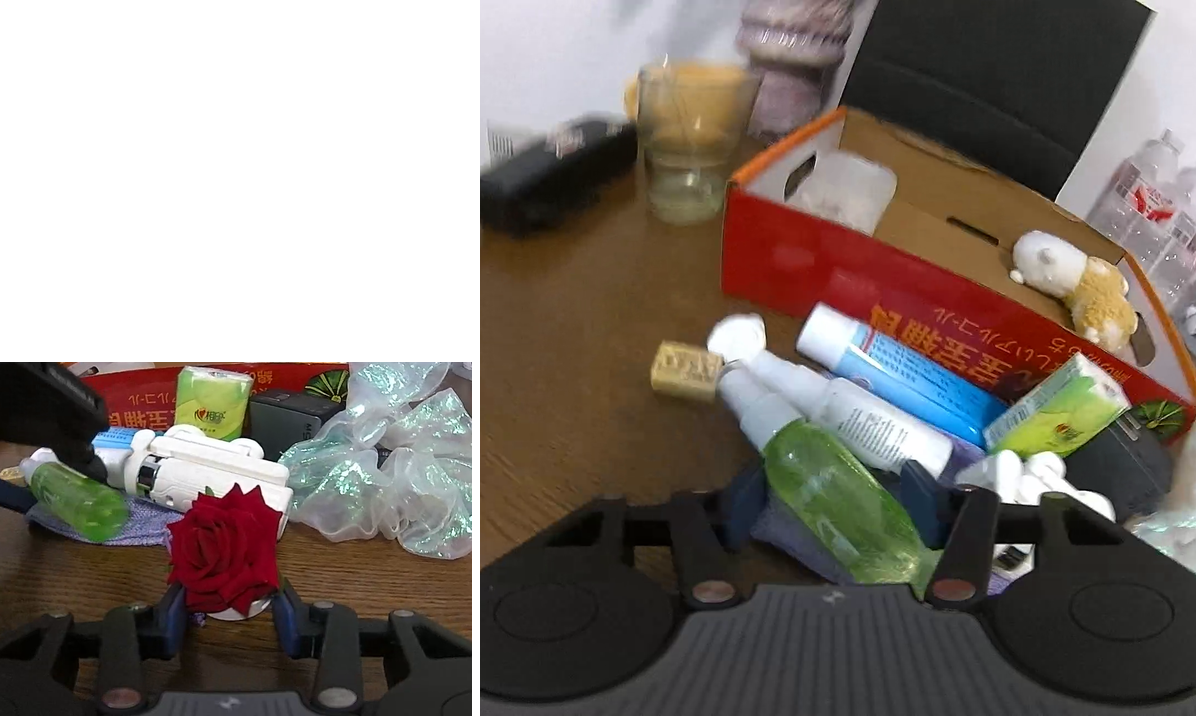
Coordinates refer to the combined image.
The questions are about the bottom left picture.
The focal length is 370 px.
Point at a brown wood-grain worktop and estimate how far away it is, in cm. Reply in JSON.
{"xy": [453, 617], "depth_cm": 15.1}
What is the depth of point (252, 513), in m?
0.132
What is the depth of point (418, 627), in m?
0.080
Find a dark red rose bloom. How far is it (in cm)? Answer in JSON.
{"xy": [223, 545], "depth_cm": 12.4}
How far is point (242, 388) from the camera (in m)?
0.245
